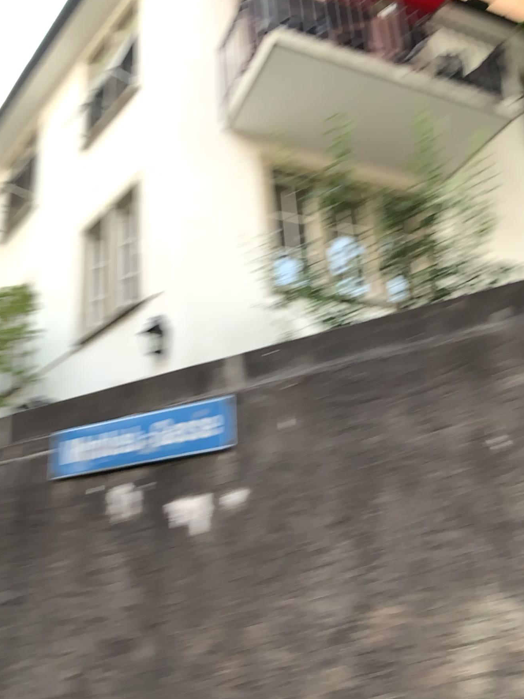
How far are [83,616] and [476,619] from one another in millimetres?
1445

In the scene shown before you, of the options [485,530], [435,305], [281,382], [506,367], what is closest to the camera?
[485,530]

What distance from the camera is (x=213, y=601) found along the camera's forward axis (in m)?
2.20

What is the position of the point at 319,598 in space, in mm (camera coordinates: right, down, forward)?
(184, 796, 2035)

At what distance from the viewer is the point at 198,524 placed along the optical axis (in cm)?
234

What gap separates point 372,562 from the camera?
6.57ft

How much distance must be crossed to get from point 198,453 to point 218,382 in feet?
0.94

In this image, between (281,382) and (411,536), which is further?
(281,382)

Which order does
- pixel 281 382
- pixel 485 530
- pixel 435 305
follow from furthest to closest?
pixel 281 382 → pixel 435 305 → pixel 485 530

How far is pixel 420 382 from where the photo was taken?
84.3 inches

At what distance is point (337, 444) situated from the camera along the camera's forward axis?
220 centimetres

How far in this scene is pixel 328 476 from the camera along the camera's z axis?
7.13 feet

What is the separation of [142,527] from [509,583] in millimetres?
1325

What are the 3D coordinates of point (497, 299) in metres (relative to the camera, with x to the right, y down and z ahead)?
(0.79, -0.17, 2.11)

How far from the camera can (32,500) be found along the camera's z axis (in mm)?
2747

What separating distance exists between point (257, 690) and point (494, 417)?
45.0 inches

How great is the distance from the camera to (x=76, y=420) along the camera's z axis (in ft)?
9.07

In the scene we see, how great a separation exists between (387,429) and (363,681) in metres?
0.77

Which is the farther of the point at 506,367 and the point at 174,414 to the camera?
the point at 174,414

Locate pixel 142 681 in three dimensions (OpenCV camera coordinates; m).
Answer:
(-0.41, 1.15, 2.21)

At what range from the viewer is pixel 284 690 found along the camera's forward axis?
1.98 metres

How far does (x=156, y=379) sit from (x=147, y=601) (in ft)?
2.83

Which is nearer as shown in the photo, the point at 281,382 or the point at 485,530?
the point at 485,530
